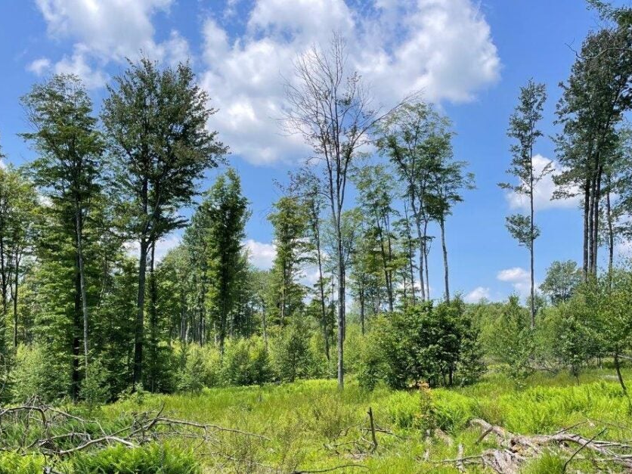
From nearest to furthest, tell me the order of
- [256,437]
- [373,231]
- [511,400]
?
[256,437]
[511,400]
[373,231]

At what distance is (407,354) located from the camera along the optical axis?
13.8 m

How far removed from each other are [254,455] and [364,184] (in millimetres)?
22309

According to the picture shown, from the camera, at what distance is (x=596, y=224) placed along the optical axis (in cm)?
1875

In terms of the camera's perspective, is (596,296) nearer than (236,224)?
Yes

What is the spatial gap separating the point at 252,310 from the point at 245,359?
36.1 metres

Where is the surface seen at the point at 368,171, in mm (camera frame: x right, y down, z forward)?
(3204, -3949, 25637)

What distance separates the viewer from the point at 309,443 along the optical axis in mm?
7077

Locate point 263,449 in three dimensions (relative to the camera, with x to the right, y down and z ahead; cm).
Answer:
(-77, 317, 649)

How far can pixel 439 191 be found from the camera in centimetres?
2374

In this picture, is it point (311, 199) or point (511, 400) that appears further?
point (311, 199)

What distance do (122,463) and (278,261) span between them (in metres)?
25.1

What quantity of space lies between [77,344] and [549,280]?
219ft

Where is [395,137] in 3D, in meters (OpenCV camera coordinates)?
(4.08, -5.07, 21.74)

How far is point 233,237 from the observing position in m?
23.3

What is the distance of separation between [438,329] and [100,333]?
12.9m

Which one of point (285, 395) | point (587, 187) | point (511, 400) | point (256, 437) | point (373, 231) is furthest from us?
point (373, 231)

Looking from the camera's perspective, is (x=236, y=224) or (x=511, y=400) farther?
(x=236, y=224)

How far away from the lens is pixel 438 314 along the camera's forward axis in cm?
1387

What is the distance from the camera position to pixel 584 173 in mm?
18690

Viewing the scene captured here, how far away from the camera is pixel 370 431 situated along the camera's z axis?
24.2 feet

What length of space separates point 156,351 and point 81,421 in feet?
44.6

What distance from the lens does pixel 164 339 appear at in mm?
18459
